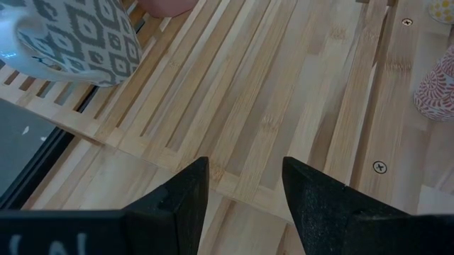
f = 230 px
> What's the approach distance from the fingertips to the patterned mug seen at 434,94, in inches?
About 7.9 inches.
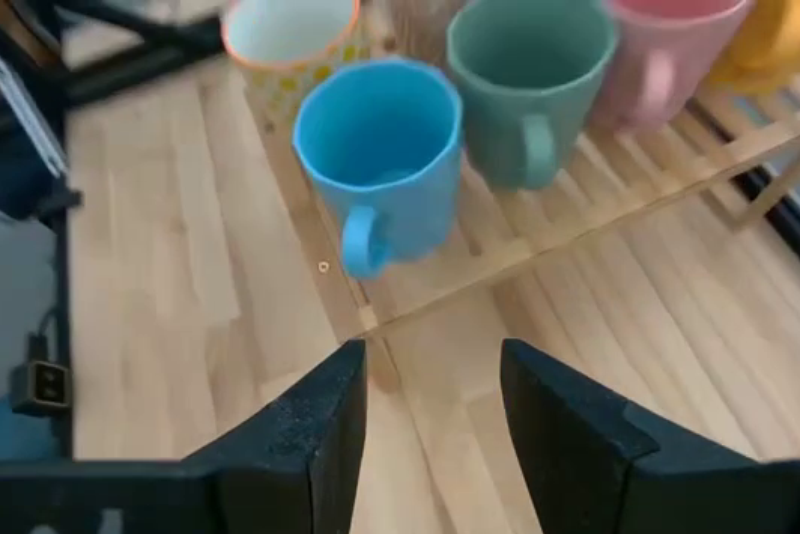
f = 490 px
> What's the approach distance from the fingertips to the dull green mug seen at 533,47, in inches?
About 9.2 inches.
